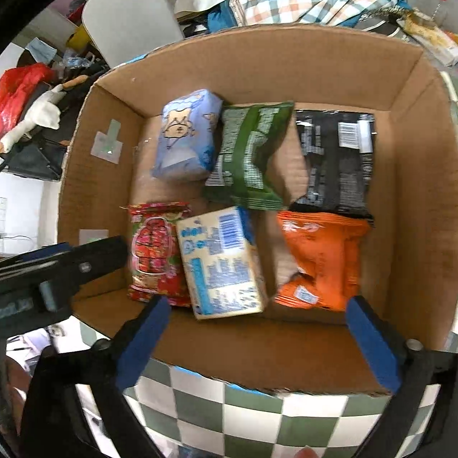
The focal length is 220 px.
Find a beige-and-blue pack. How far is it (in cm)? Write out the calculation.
Pixel: (219, 260)
Edges: (210, 212), (232, 316)
Span in pixels = √((232 - 210)² + (316 - 212)²) = 106 px
Actual span ≈ 9.3 cm
Distance from the camera = focal length × actual span / span in pixels = 220 × 9.3 / 106 = 19.3 cm
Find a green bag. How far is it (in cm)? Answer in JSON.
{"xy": [251, 152], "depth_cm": 18.1}
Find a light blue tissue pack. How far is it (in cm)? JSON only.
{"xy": [186, 134], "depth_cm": 20.2}
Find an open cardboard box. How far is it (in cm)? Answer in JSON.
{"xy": [424, 206], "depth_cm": 14.2}
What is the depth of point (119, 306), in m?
0.193
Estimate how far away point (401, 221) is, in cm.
18.3
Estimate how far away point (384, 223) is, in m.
0.198
